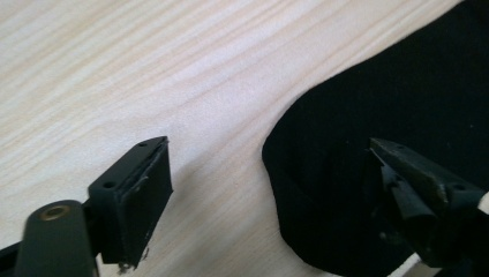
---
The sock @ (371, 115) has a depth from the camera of 126 mm.
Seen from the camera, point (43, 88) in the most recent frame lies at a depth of 122 mm.
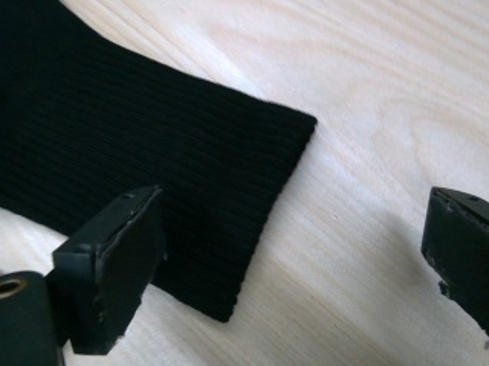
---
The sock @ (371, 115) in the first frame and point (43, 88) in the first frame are 163 mm apart.
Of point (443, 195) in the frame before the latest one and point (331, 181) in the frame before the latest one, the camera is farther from point (331, 181) in the frame before the latest one.
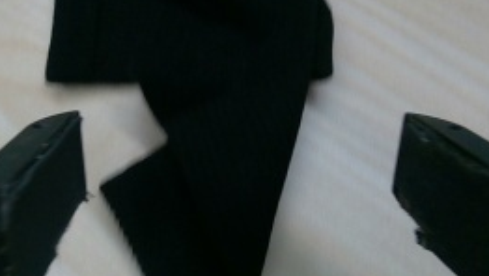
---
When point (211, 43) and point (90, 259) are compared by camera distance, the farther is point (211, 43).
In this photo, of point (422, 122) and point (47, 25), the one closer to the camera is point (422, 122).
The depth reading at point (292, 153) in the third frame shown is 166 mm.
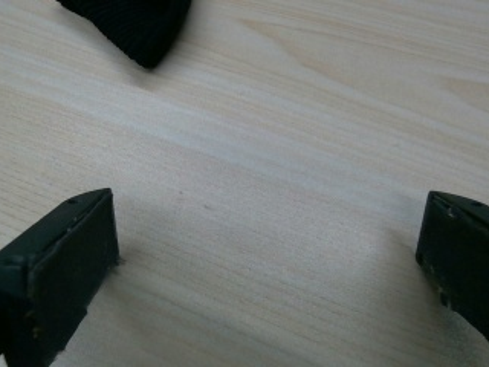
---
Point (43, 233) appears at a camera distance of 63 mm.
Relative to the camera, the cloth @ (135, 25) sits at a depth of 137 mm.
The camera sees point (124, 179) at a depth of 114 mm.
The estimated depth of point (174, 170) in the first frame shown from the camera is 115 mm.
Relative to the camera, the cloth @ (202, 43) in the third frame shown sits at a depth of 177 mm.
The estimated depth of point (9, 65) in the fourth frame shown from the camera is 137 mm.
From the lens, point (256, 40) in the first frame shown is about 135 mm away.
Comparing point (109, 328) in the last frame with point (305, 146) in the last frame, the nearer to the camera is point (109, 328) in the last frame.
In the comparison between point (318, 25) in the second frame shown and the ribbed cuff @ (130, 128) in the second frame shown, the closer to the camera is the ribbed cuff @ (130, 128) in the second frame shown.
